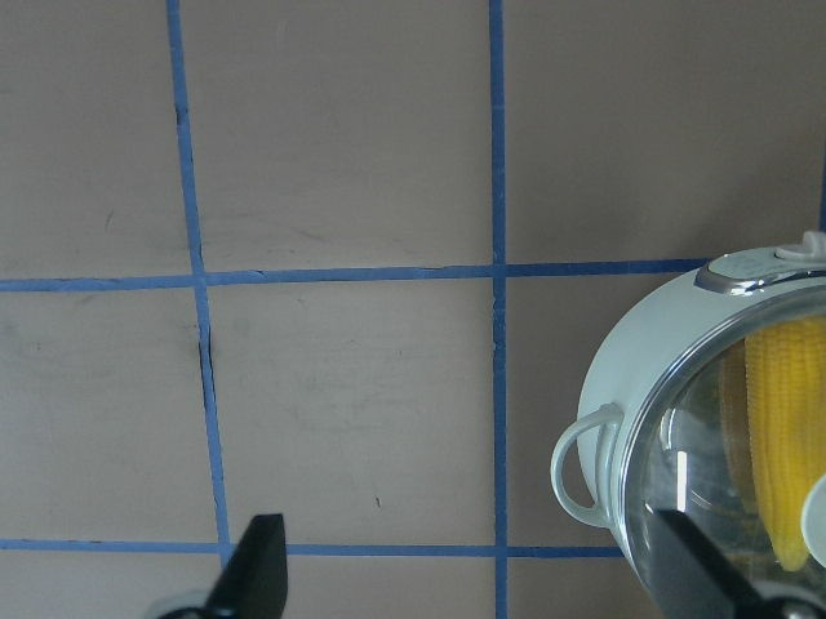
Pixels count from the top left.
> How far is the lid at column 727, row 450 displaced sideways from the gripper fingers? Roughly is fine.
21 centimetres to the right
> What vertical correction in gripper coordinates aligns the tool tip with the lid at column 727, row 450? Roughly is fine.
7 centimetres down
